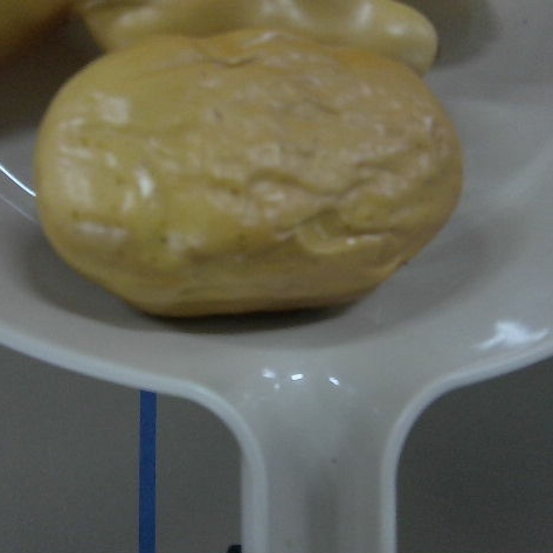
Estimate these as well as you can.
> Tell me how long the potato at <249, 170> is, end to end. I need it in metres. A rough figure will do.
approximately 0.09 metres
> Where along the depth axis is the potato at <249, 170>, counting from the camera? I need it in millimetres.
approximately 98 millimetres
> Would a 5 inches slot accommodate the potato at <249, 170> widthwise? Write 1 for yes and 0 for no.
1
